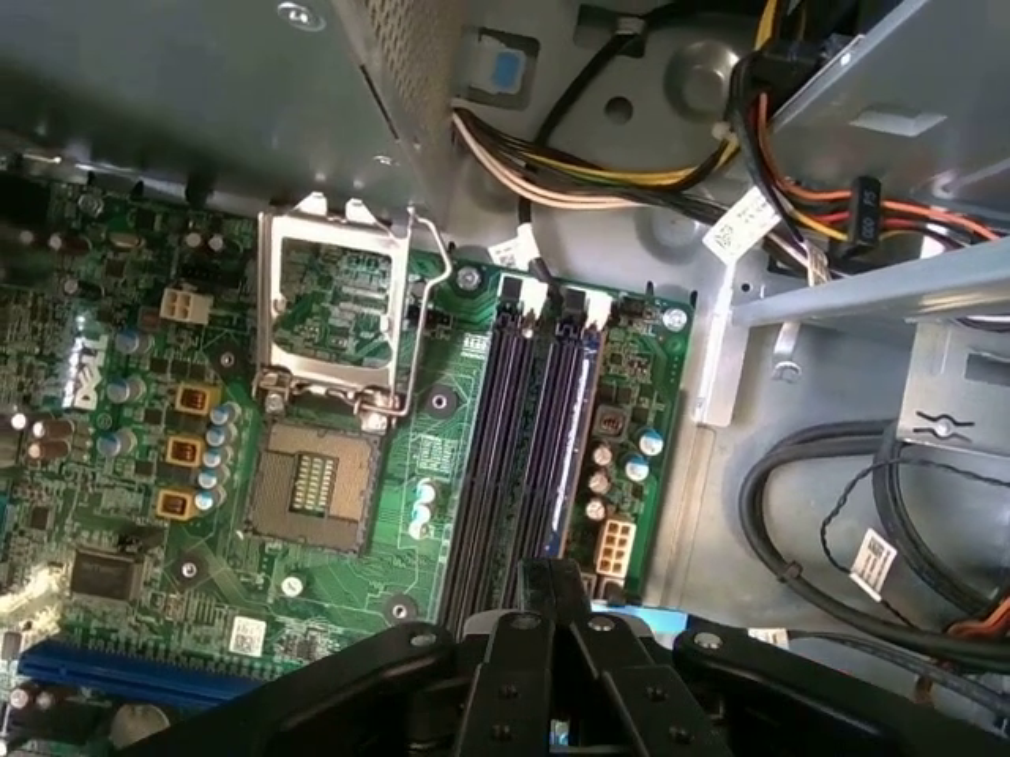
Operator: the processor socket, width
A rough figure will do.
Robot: about 0.04 metres
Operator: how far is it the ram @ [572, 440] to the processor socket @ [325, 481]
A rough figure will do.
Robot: about 0.09 metres
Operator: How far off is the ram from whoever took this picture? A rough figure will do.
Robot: about 0.19 metres
